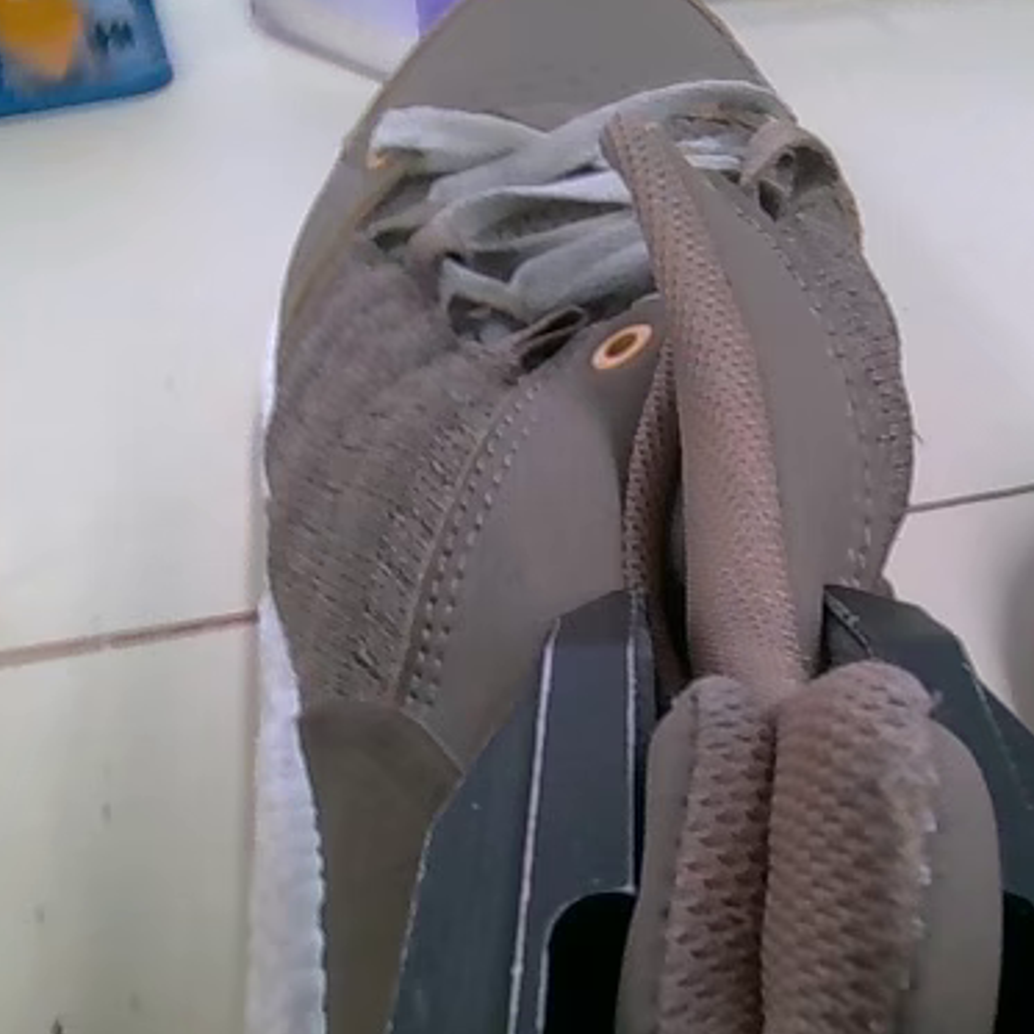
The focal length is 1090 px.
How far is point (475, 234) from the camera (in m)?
0.154
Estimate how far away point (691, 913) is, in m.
0.061
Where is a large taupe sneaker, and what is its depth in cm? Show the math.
Location: (589, 353)
Edge pixels: (274, 582), (904, 506)
Size in pixels = √((904 − 274)² + (582 − 506)²) = 635 px
Physical size ≈ 7.1 cm
Distance = focal length × physical size ÷ size in pixels = 1090 × 7.1 ÷ 635 = 12.2 cm
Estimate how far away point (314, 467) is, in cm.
13.4
